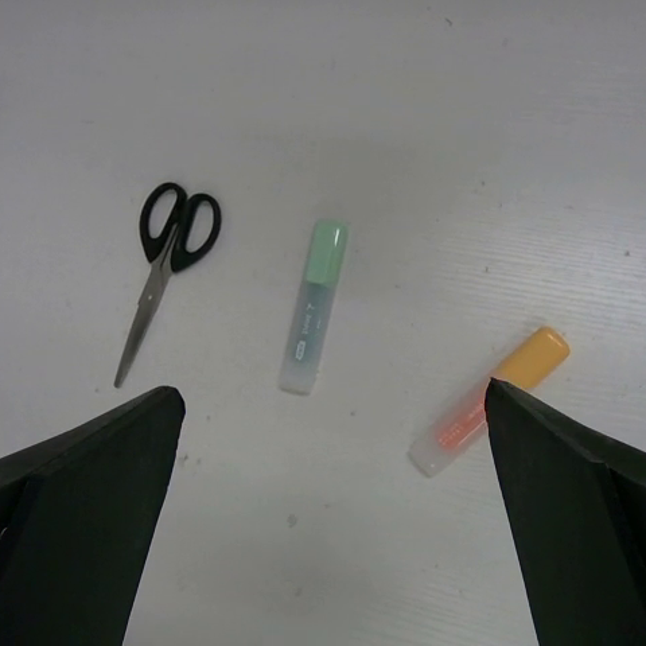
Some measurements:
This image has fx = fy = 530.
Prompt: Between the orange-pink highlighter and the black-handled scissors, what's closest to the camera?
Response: orange-pink highlighter

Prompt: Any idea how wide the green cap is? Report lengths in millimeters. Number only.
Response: 23

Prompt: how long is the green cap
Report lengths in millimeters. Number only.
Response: 44

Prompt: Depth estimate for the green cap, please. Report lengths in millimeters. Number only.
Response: 360

